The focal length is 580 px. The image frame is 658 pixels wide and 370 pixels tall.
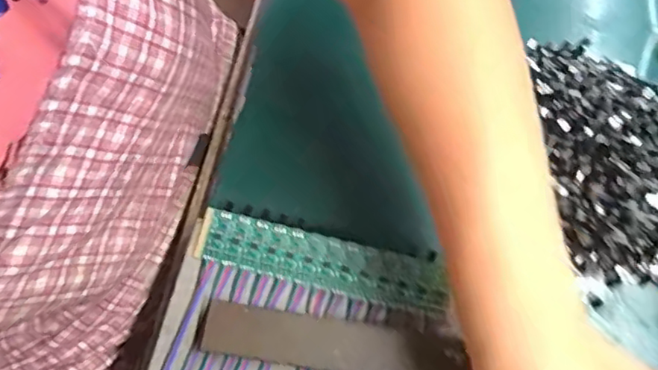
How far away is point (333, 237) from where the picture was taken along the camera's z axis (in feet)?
1.22

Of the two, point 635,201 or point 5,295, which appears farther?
point 635,201

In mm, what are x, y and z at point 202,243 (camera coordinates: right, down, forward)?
(-81, 37, 373)

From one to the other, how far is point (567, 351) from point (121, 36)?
0.24 meters

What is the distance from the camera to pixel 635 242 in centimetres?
36.4

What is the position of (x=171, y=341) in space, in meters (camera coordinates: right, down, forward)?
(-0.096, 0.095, 0.356)

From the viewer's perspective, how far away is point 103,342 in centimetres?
44.0

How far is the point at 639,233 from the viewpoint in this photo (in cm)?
36.3

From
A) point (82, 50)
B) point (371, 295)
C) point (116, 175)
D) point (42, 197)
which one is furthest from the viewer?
point (371, 295)

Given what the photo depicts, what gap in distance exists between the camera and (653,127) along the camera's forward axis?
1.272 ft

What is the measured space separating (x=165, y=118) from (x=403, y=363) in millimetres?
197

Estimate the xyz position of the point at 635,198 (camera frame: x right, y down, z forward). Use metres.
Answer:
(0.192, 0.008, 0.365)

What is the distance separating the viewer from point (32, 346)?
1.359ft

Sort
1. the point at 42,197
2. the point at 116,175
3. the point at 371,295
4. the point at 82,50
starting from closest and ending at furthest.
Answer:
the point at 82,50 → the point at 42,197 → the point at 116,175 → the point at 371,295

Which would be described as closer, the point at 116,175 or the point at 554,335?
the point at 554,335

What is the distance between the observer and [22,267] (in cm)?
28.8

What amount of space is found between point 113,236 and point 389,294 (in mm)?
171

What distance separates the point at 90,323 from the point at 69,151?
0.18 meters

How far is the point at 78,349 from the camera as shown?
17.19 inches

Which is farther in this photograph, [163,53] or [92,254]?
[92,254]

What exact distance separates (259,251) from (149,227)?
74 millimetres

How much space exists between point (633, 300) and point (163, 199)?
1.004ft

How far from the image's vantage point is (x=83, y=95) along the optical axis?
10.51 inches
